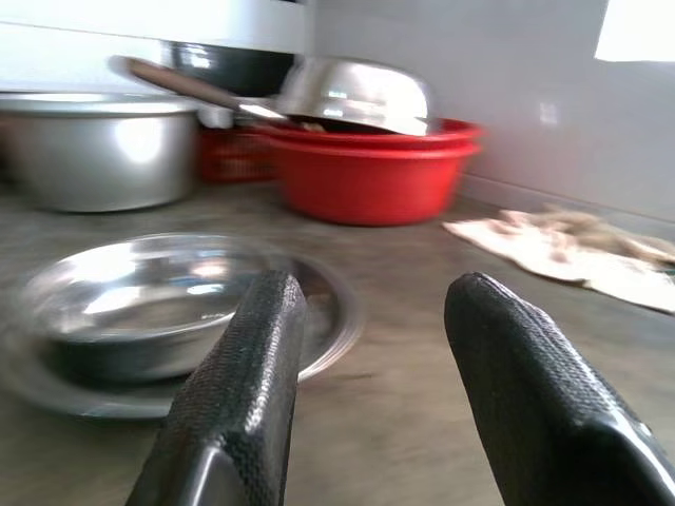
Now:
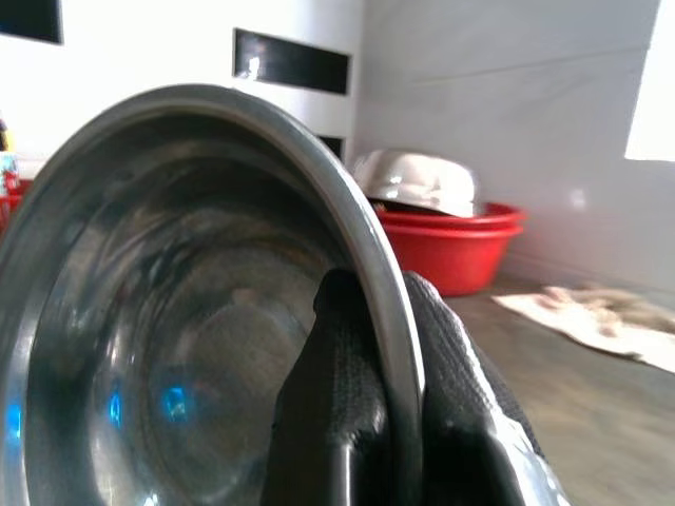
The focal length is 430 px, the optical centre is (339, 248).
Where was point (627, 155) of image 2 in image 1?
[597, 55]
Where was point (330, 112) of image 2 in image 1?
[279, 23]
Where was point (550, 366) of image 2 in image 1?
hidden
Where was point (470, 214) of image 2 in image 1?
[423, 132]
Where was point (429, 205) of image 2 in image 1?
[374, 122]
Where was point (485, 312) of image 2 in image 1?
[433, 241]
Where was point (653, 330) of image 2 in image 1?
[610, 254]
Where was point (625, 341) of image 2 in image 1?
[577, 266]
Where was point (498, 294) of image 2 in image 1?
[451, 221]
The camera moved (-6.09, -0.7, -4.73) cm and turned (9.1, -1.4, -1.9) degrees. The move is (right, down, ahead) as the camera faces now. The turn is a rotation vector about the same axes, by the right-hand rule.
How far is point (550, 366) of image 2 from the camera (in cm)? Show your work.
Same point in image 1: hidden, so can't triangulate
Estimated depth ≈ 38.7 cm
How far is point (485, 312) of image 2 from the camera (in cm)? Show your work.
Same point in image 1: (433, 241)
Lens distortion: small
Corrected for the turn = (433, 241) rotated by (-9.1, 1.4, 1.9) degrees = (444, 313)
Shift in x = 444 − 485 = -41 px
Pixels from centre = 444 − 339 = 105 px
Depth = (focal length × move right − pixels from centre × move ahead) / shift = (430 × (-6.09) − 105 × (-4.73)) / (-41) = (-2618.7 − (-496.65)) / (-41) = -2122.05 / (-41) = 51.8 cm
